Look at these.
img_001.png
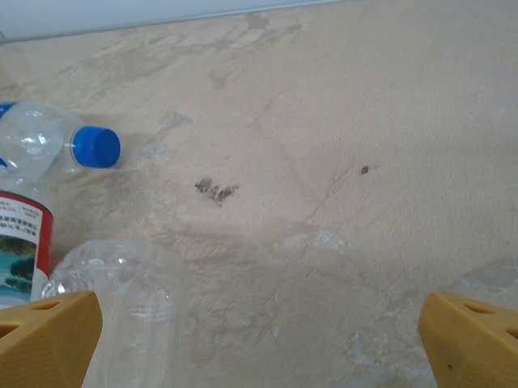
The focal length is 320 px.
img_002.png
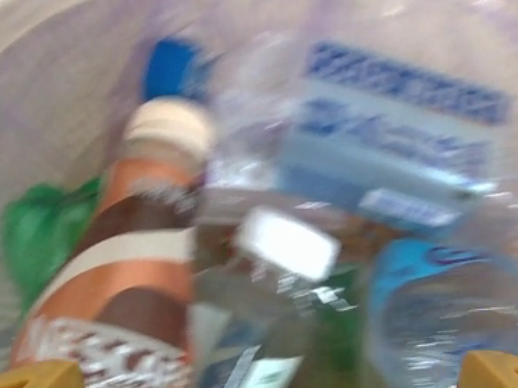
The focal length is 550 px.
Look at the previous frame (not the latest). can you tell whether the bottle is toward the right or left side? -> left
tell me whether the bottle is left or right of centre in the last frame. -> left
